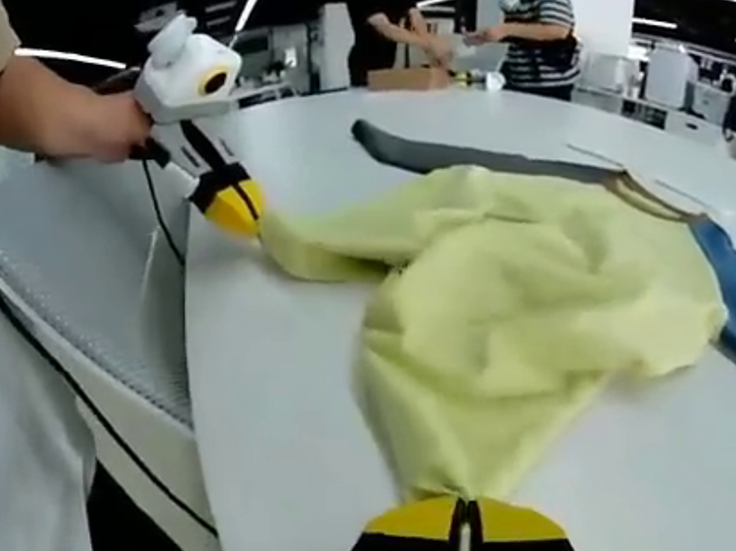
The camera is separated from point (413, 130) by 65.4 centimetres.
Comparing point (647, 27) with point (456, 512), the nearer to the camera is point (456, 512).
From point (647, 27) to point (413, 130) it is 613.6 centimetres.
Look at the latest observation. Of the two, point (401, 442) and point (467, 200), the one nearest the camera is point (401, 442).
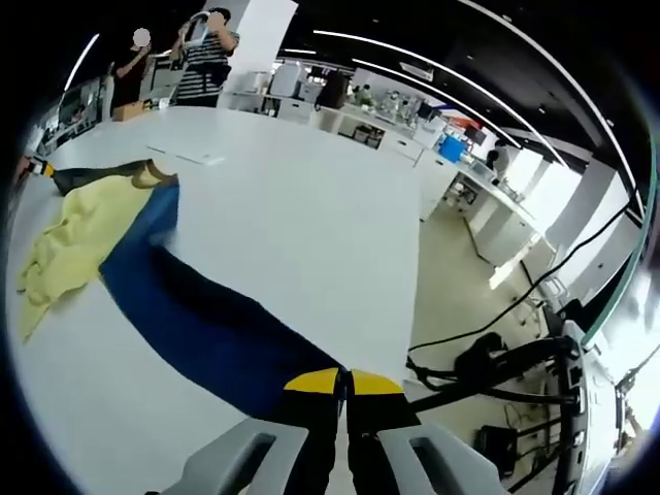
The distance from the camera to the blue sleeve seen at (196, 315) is 16.1 centimetres.
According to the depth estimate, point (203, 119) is 60.9 centimetres from the camera.
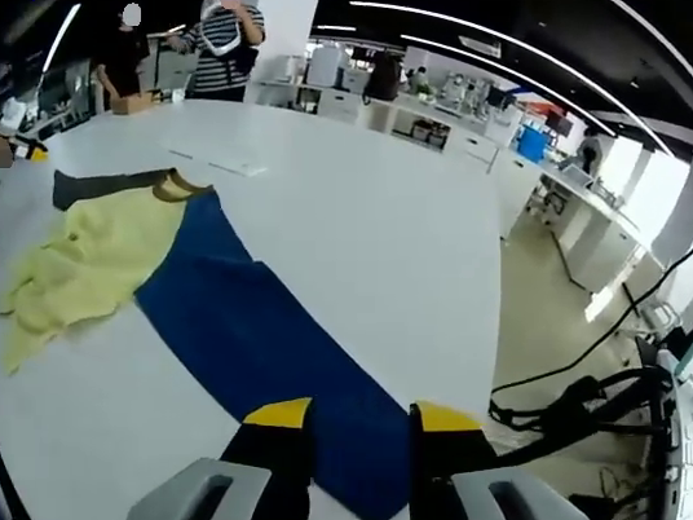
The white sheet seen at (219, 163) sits 48.1 centimetres from the camera.
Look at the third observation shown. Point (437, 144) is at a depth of 426.3 centimetres.
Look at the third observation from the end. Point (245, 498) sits 12.9 centimetres from the camera.
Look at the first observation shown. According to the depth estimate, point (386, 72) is 141.1 centimetres from the camera.
